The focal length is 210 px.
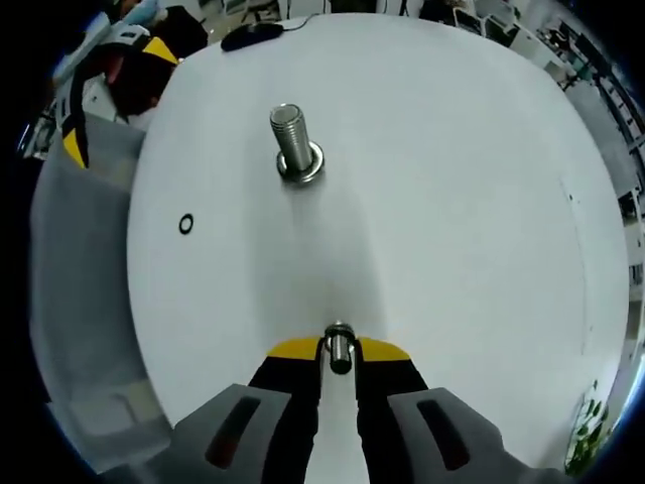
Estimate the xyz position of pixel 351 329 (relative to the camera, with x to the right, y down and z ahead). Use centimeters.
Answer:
(1.4, 5.4, 13.3)

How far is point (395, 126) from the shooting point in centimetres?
16.8

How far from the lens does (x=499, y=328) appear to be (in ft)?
0.43

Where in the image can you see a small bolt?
[339, 347]

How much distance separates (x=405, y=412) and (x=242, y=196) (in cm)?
17.2

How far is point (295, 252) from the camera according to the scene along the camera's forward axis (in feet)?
0.49

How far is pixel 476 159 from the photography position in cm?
16.0

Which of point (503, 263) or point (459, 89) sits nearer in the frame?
point (503, 263)

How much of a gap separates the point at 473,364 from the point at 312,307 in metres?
0.14

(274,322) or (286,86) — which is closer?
(274,322)

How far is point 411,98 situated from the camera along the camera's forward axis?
0.17 meters

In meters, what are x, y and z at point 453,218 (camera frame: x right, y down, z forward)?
(0.098, -0.023, 0.150)

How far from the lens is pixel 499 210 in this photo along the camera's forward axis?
0.492 feet

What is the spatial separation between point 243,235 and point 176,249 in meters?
0.07

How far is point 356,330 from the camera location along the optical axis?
0.14 meters

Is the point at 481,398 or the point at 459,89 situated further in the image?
the point at 459,89

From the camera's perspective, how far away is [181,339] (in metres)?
0.14

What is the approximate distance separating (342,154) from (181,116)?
223 mm
